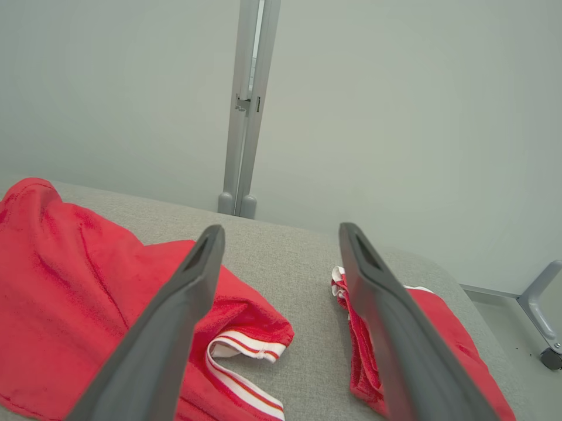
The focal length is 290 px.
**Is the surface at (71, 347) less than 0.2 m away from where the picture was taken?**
No

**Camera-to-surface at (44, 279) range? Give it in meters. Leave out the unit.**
0.280

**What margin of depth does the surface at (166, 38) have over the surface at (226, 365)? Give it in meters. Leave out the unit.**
0.228

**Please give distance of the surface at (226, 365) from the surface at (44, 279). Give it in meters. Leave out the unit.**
0.206

